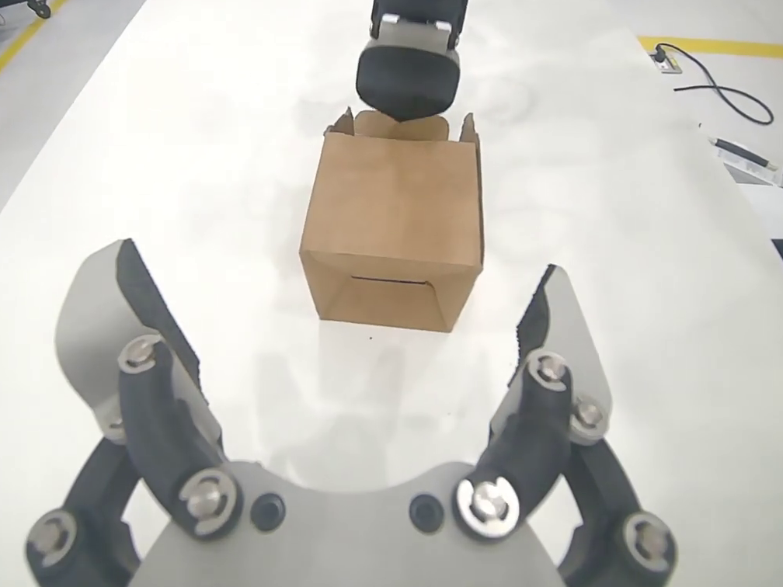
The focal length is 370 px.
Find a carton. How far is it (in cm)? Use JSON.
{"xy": [396, 224], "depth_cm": 17.0}
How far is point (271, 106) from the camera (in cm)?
34.4
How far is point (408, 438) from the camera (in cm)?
19.1
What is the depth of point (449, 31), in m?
0.20
